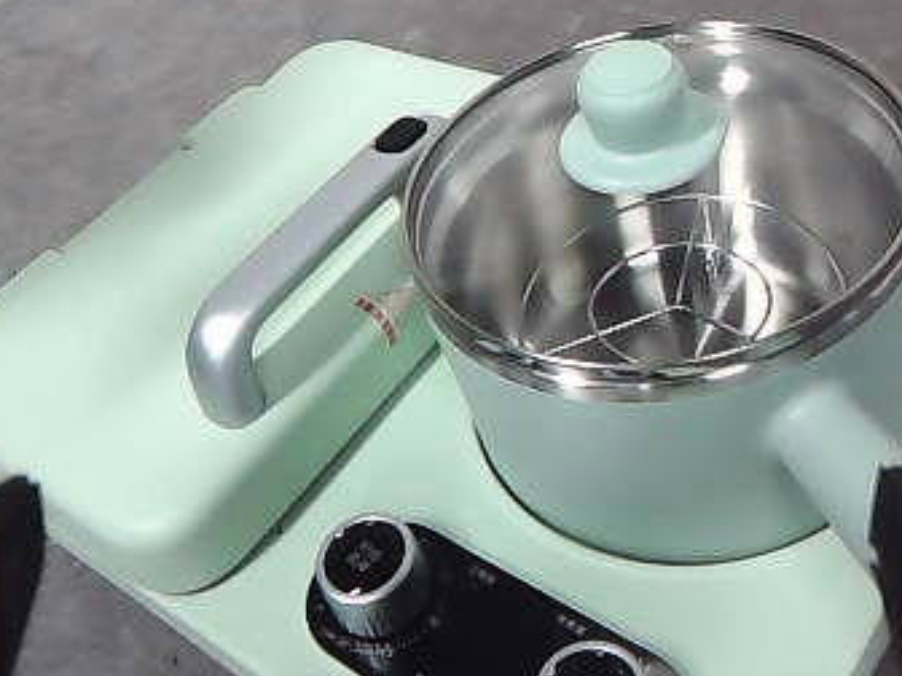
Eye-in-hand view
the lid seen at (x=712, y=151) separation from fingertips (millimetres):
238
the pot handle seen at (x=240, y=304) forward separation from fingertips along the gripper's axis (millimetres):
262
TCP to the knob seen at (x=371, y=572) along tool axis (millimetres):
205
planar TCP move to the knob seen at (x=371, y=572) (millimetres):
27 left / 165 down
